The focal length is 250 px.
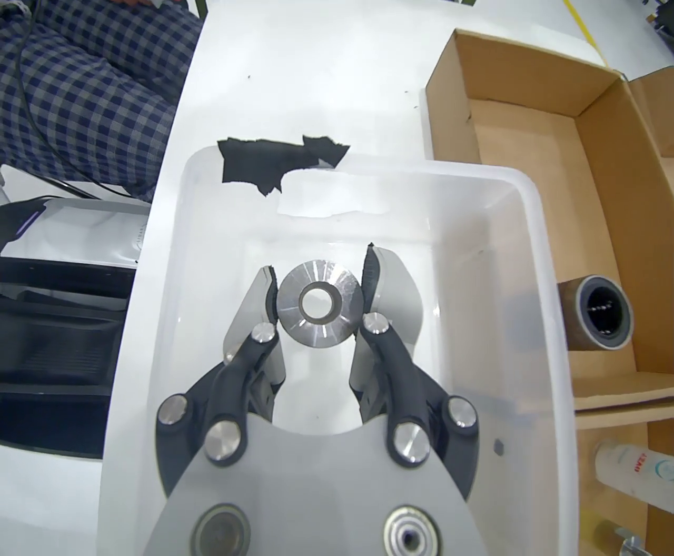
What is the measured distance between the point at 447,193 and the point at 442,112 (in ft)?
0.440

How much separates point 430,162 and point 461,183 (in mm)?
24

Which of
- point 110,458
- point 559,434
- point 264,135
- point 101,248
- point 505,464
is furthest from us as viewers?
point 101,248

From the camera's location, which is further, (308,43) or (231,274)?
(308,43)

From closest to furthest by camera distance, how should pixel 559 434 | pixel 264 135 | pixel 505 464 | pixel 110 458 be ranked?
pixel 559 434 < pixel 505 464 < pixel 110 458 < pixel 264 135

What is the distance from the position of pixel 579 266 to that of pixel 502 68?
218 millimetres

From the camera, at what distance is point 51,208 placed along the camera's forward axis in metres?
0.440

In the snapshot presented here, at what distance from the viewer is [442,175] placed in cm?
14.0

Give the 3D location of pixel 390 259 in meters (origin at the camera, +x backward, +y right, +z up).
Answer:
(-0.111, 0.027, 0.004)

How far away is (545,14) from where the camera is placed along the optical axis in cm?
35.3

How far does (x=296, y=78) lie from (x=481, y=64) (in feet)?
0.638

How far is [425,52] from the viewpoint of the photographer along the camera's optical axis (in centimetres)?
29.7

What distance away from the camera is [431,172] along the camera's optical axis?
13.9 cm

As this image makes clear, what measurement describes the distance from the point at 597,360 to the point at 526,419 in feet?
0.561

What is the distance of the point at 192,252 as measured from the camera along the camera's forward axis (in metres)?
0.137

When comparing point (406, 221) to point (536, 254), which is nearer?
point (536, 254)

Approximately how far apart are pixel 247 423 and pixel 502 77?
371 mm

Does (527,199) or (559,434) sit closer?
(559,434)

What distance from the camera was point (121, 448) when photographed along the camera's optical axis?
0.558 ft

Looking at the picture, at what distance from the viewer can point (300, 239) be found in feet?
0.725

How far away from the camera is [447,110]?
225 mm

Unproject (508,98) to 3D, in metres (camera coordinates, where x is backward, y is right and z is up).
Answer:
(-0.273, 0.210, 0.197)

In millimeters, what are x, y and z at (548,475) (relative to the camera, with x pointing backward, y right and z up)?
(-109, 108, -101)
